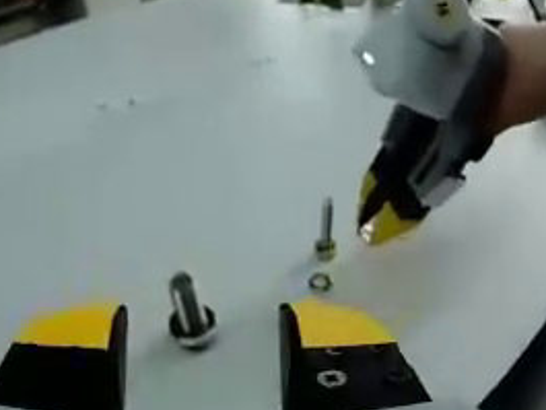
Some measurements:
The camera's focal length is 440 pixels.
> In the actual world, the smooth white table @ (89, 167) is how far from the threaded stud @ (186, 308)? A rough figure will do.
0.29 metres
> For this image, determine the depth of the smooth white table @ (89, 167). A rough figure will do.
0.50 metres
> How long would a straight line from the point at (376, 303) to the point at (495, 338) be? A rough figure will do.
0.11 metres
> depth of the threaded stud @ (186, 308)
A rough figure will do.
0.29 metres
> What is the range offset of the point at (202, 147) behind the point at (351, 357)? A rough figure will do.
0.44 metres
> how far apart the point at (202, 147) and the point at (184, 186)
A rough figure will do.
0.08 metres
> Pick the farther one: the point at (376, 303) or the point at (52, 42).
The point at (52, 42)
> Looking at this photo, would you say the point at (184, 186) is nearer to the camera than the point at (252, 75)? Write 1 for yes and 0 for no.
1
